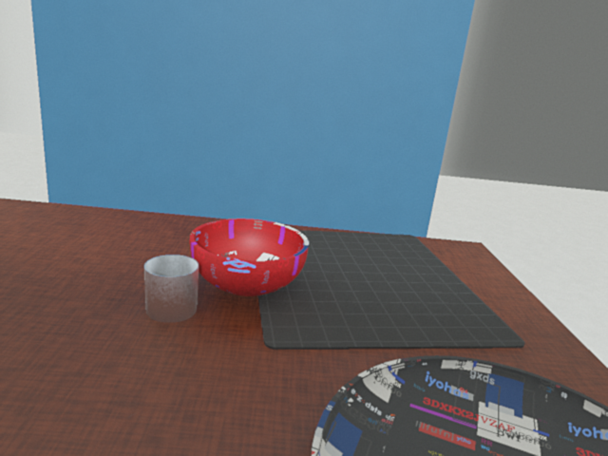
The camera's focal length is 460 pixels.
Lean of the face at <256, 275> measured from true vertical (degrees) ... 8
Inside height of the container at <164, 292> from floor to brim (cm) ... 4
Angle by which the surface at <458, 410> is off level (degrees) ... 0
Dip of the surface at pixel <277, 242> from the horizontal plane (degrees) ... 73
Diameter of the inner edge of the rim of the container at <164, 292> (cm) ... 5
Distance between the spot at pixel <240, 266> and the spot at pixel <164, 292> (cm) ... 7
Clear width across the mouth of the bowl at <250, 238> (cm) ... 11
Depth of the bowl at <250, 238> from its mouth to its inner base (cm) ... 5
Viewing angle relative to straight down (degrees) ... 70
